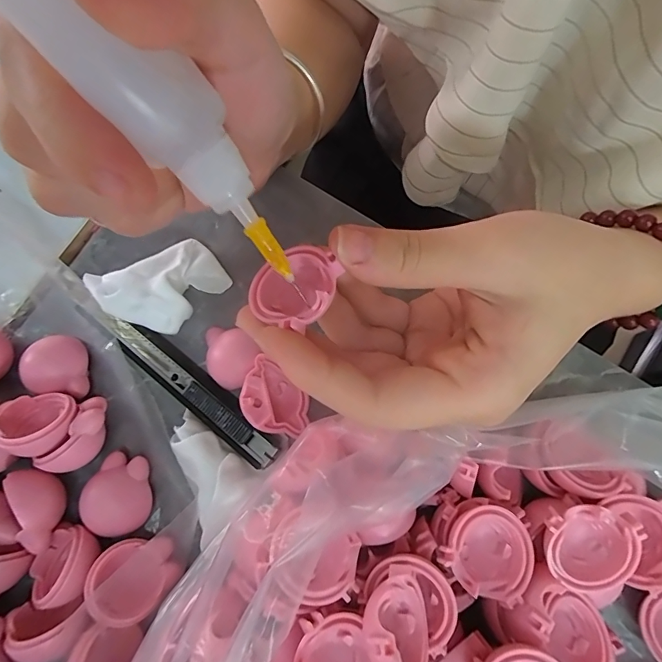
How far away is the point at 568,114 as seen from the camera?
22.0 centimetres

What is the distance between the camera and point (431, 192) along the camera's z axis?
0.248 meters

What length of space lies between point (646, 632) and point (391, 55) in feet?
1.249

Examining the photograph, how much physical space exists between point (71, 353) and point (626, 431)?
229 mm

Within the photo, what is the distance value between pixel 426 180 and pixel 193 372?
16.5 centimetres

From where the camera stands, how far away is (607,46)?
0.613 ft

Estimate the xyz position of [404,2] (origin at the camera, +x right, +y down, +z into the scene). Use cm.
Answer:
(3.7, -16.5, 21.2)

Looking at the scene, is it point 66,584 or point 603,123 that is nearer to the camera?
point 66,584

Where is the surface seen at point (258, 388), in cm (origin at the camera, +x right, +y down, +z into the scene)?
(-3.1, 2.5, 18.1)

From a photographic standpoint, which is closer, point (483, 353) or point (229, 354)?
point (483, 353)

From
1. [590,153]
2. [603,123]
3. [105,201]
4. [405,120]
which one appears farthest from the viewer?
[405,120]

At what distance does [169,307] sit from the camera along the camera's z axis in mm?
188

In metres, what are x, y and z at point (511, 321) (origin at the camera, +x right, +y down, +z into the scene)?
(0.057, -0.003, 0.133)

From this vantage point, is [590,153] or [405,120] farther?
[405,120]

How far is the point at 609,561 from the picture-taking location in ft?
0.474

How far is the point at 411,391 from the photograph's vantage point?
12.8 cm

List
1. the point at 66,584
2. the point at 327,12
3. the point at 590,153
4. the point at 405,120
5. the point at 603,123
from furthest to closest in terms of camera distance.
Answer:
the point at 405,120 → the point at 327,12 → the point at 590,153 → the point at 603,123 → the point at 66,584

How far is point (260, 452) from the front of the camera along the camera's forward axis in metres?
0.181

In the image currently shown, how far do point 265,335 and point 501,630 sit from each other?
5.20 inches

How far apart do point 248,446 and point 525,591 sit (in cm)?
11.5

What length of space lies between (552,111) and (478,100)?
62 mm

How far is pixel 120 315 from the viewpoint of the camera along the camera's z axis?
19.0cm

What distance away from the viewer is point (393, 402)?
0.126 metres
